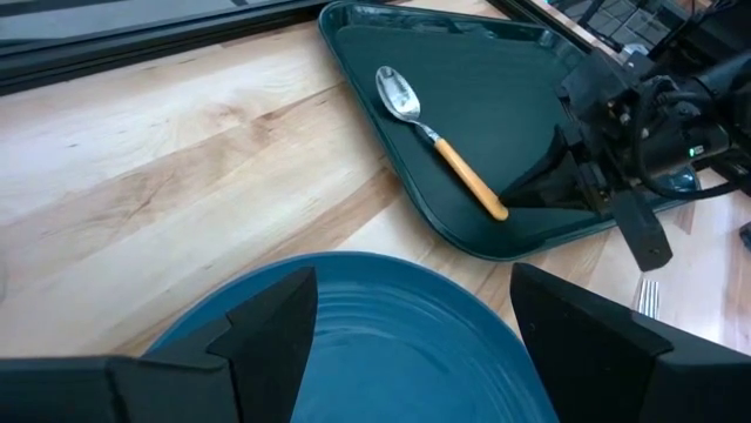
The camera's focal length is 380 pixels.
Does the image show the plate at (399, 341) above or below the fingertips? below
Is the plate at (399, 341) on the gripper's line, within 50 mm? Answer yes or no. no
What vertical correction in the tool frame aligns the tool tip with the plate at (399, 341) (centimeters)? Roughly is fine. down by 11 cm
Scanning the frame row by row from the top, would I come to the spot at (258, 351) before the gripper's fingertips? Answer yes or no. no
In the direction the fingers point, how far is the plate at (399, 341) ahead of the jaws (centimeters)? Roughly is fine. 11 cm
